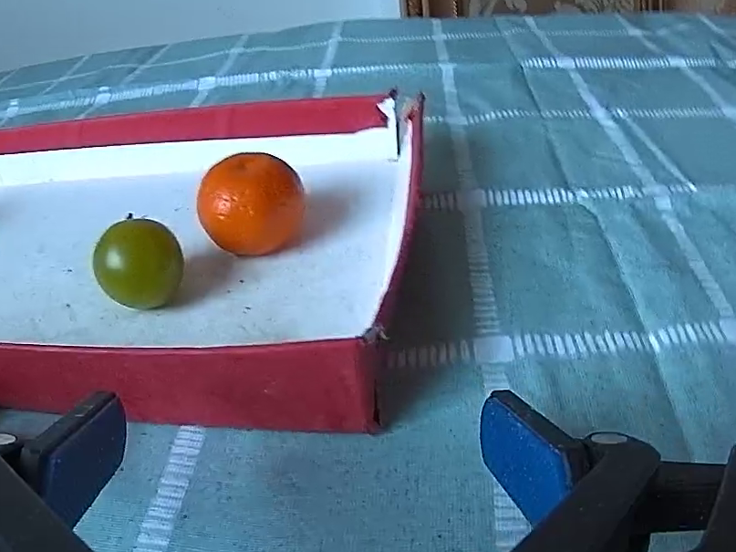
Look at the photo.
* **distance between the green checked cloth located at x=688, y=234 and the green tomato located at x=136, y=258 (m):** 0.224
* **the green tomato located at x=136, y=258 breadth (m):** 0.035
